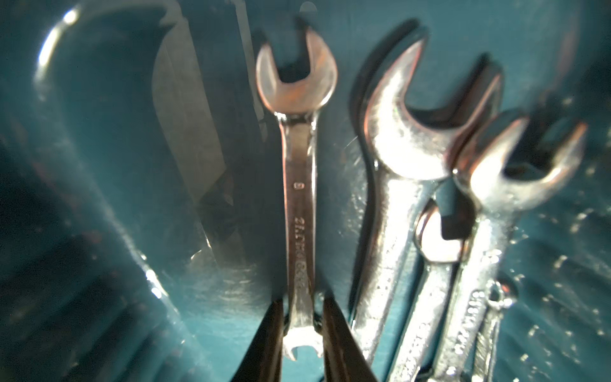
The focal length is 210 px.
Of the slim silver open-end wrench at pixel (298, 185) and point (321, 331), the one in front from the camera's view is the slim silver open-end wrench at pixel (298, 185).
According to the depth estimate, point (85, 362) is 2.4 in from the camera.
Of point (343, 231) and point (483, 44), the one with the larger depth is point (343, 231).
